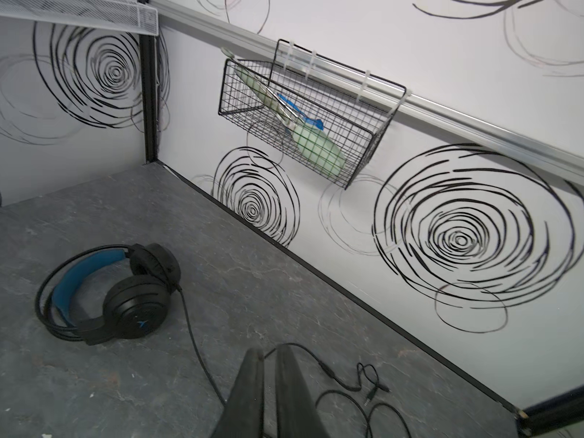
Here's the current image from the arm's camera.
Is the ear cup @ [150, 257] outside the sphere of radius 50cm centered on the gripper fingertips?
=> no
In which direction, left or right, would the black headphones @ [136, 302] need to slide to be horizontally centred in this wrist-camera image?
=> right
